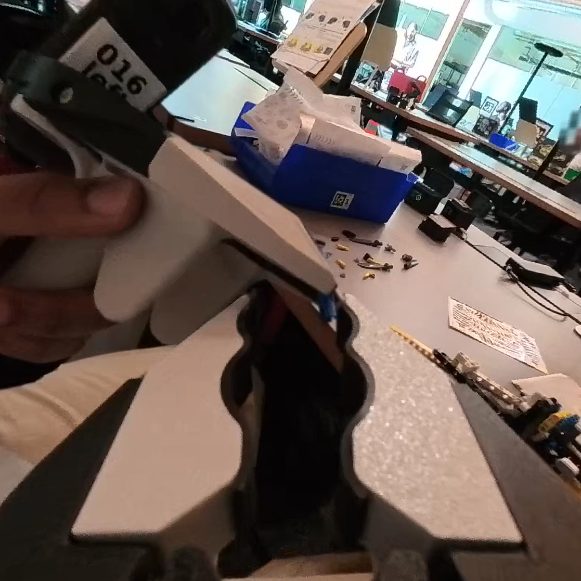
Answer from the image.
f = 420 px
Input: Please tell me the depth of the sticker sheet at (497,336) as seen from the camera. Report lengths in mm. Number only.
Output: 588
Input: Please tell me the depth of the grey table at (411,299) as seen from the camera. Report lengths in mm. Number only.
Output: 593
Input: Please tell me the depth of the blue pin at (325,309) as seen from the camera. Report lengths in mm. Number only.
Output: 122
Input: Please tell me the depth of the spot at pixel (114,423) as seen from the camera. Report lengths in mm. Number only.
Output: 80
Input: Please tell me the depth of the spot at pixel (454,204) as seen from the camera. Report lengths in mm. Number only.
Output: 1009
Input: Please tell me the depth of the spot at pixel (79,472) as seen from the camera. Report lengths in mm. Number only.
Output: 70
